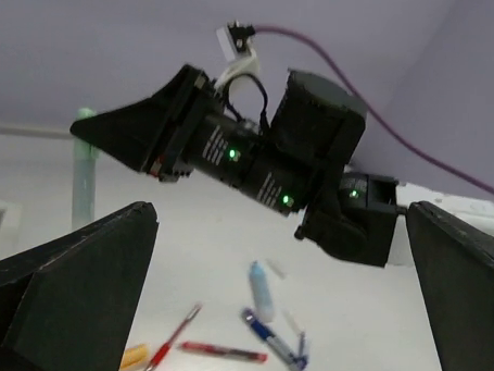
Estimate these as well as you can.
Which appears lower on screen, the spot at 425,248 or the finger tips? the spot at 425,248
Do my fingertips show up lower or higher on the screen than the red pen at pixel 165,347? higher
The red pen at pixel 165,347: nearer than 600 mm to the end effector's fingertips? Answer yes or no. yes
